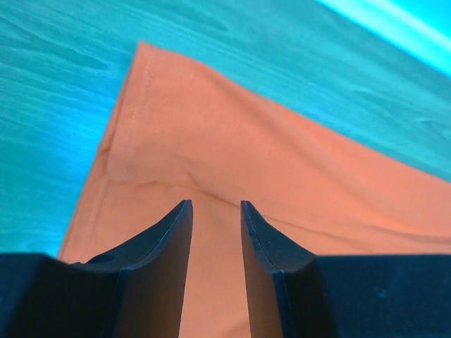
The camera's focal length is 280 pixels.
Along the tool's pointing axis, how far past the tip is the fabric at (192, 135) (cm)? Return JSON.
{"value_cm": 10.9}
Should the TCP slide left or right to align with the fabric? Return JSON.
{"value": "left"}
